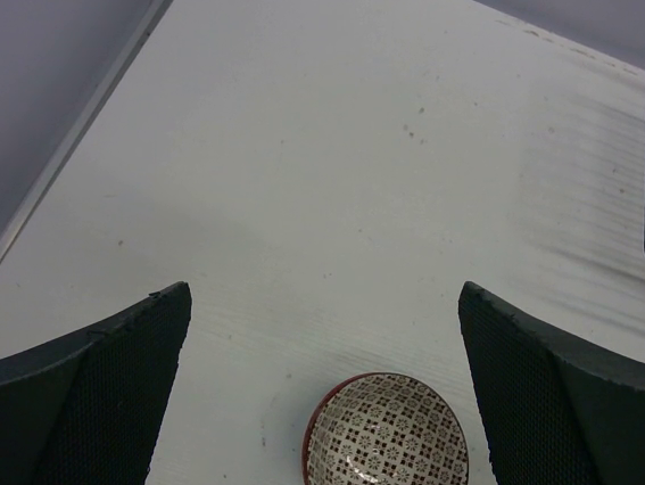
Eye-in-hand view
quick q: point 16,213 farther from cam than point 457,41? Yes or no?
No
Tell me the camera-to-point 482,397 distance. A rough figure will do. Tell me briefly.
Relative to the camera, point 482,397 sits at a depth of 12 centimetres.
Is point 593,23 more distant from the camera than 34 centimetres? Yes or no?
Yes
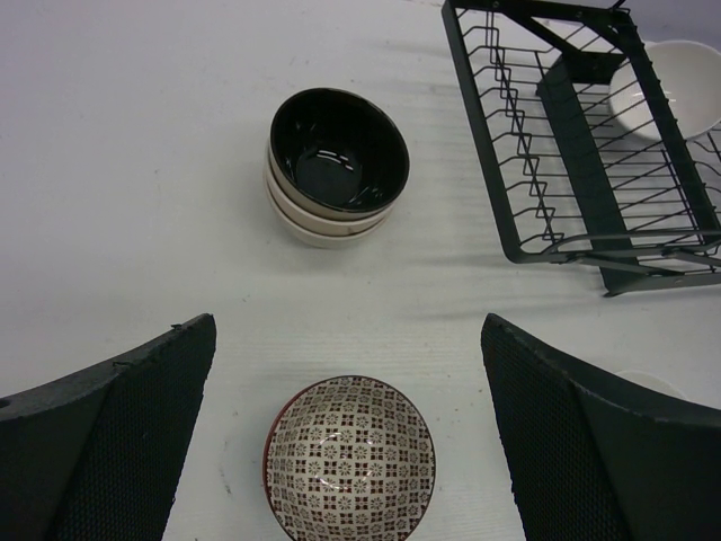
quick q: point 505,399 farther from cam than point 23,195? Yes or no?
No
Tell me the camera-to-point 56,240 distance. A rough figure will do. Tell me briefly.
Relative to the camera, point 56,240 sits at a depth of 37 centimetres.
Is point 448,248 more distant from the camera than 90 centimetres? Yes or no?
No
